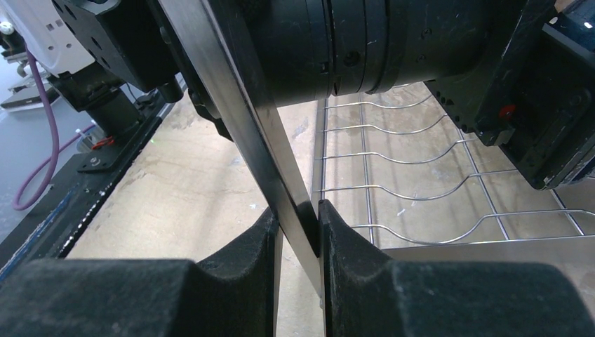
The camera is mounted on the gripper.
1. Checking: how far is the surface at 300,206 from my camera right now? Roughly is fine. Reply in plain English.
The camera is 112 mm from the surface at 300,206.
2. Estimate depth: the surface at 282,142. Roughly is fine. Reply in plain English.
It's roughly 104 mm from the lens.
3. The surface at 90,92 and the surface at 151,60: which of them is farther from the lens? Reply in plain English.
That would be the surface at 90,92.
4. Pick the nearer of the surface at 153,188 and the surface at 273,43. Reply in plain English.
the surface at 273,43
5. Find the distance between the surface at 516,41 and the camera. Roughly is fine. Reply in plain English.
I'd say 99 mm.
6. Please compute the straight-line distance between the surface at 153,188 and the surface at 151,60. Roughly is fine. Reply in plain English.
They're about 313 mm apart.
